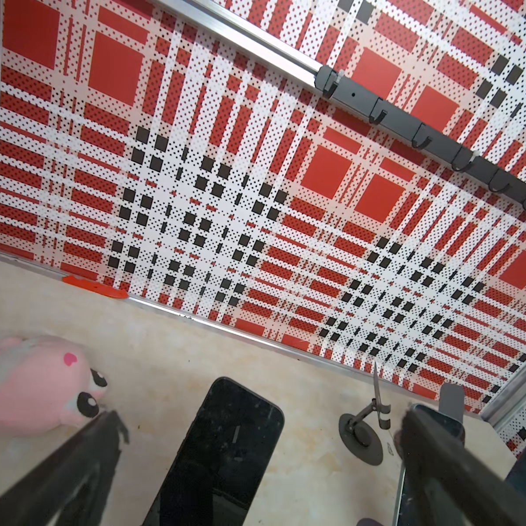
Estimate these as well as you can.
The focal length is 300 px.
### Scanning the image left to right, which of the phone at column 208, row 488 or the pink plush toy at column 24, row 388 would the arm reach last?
the phone

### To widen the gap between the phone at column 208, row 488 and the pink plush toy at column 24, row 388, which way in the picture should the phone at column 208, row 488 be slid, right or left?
right

